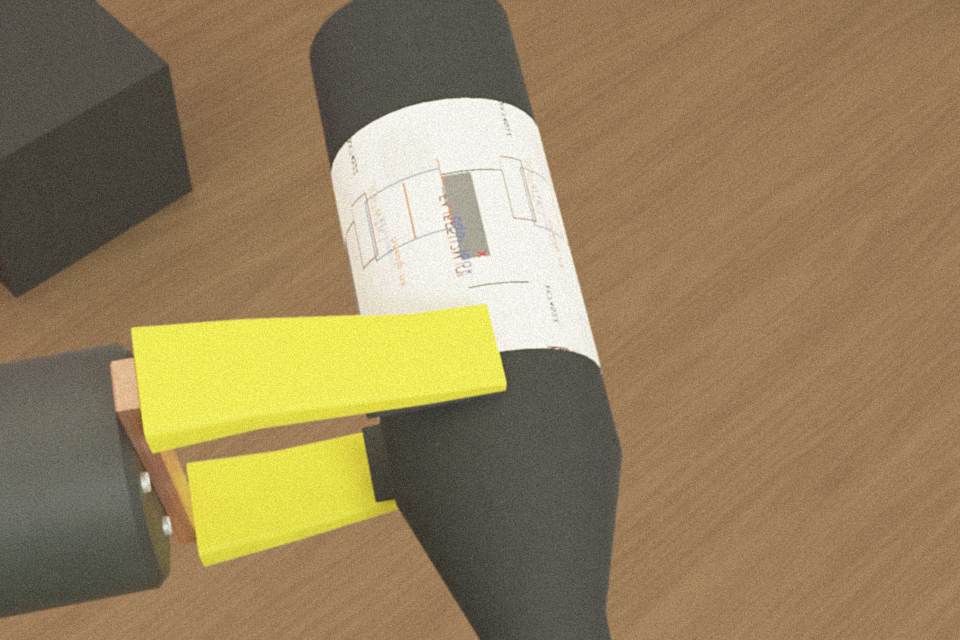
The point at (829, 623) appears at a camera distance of 1.67 meters.
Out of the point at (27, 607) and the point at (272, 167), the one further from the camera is the point at (272, 167).
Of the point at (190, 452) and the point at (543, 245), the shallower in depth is the point at (543, 245).
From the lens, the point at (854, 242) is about 2.00 meters away.
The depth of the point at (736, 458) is 1.80 meters.
